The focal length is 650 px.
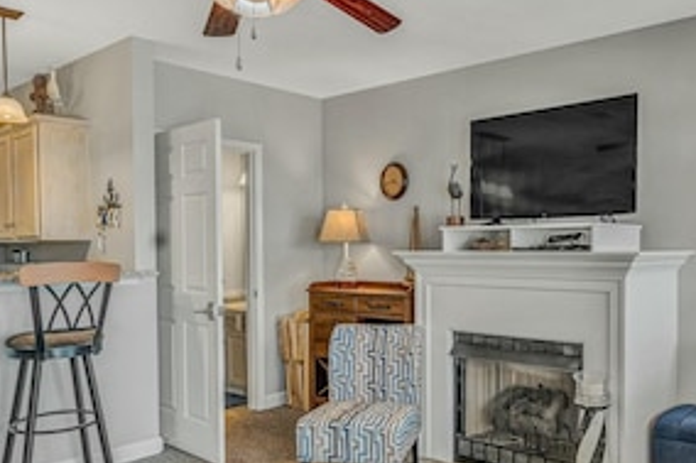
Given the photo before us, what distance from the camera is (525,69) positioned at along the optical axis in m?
4.27

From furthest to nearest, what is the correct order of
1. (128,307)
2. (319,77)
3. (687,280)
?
1. (319,77)
2. (128,307)
3. (687,280)

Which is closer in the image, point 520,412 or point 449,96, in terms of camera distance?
point 520,412

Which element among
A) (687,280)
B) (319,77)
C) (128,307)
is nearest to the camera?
(687,280)

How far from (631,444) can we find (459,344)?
3.76 feet

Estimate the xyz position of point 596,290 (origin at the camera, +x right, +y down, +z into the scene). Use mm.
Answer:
(1288, 308, 3181)

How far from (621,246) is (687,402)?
99 cm

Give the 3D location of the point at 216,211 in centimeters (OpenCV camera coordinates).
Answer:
(-75, -10, 402)

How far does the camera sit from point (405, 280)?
16.0ft

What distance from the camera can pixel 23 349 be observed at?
3412 mm

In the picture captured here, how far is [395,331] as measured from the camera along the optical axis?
12.0 ft

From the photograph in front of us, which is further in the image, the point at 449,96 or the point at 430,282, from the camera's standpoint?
the point at 449,96

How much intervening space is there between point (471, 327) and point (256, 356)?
2084 millimetres

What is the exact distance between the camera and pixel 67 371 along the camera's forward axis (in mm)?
3881

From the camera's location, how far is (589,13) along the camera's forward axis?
3.52 metres

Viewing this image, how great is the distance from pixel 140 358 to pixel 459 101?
2.74 m

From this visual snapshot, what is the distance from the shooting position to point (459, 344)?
3841 mm

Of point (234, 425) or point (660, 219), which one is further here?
point (234, 425)

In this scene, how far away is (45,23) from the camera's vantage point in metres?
4.07

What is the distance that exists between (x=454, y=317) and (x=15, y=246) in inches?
156

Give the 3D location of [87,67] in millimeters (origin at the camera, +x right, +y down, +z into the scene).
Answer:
(-1710, -1073, 4722)

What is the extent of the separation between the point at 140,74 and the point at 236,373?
271 centimetres

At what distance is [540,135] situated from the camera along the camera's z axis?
4.06 metres
